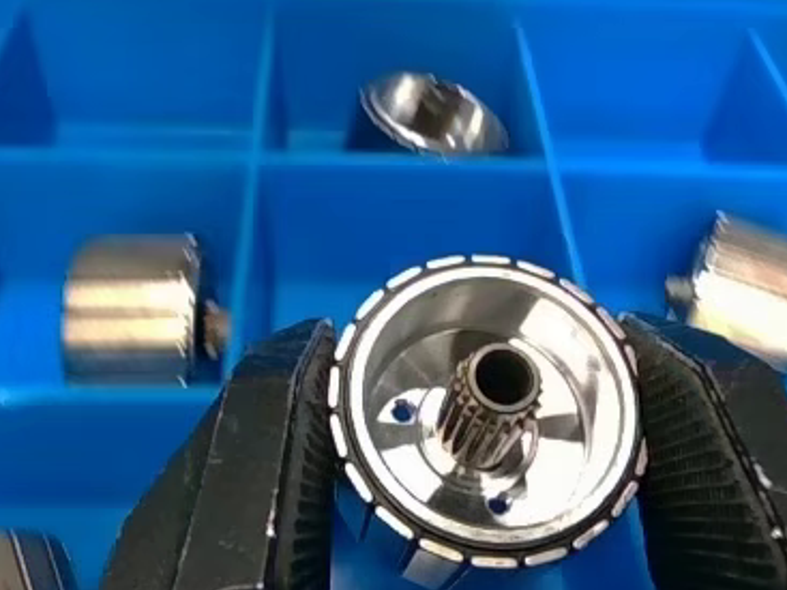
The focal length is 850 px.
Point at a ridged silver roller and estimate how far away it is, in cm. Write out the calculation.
Location: (483, 387)
Opposite edges: (463, 257), (504, 570)
Size in pixels = √((504 − 463)² + (570 − 257)²) = 316 px
Physical size ≈ 3.5 cm
Distance from the camera = focal length × physical size / size in pixels = 850 × 3.5 / 316 = 9.4 cm
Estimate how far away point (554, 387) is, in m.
0.09
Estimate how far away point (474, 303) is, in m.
0.10
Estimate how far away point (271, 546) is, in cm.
6.2
